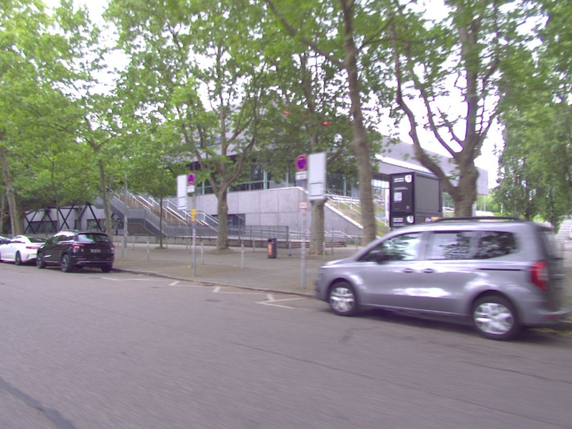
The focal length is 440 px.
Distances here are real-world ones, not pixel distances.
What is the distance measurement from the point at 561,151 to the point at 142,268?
3235 centimetres

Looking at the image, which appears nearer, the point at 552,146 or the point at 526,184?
the point at 552,146

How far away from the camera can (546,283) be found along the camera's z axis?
6214 mm

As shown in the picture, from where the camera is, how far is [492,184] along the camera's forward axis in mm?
55129

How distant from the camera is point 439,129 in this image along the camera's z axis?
18002 millimetres

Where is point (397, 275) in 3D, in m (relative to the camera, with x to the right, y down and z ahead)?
(1.93, 1.03, 7.57)

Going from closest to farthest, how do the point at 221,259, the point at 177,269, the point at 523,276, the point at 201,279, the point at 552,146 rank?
the point at 523,276, the point at 201,279, the point at 177,269, the point at 221,259, the point at 552,146

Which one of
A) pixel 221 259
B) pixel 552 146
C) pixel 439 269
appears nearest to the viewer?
pixel 439 269

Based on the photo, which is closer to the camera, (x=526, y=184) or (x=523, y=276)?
(x=523, y=276)

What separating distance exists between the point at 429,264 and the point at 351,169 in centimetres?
474

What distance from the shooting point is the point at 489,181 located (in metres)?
56.1

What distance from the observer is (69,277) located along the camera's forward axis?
13583mm

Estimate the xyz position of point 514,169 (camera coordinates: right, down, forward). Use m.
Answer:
(27.72, -5.26, 53.26)

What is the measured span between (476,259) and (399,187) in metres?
32.9

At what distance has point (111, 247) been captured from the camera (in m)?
17.2

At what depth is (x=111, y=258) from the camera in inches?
668

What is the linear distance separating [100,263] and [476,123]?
1571cm

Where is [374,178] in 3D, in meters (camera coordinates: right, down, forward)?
(2.42, -0.97, 12.06)

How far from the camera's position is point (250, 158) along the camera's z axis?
24.8 m

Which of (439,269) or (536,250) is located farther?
(439,269)

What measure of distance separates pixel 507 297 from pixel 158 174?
104 ft

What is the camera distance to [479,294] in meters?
6.86

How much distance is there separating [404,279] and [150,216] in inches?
1548
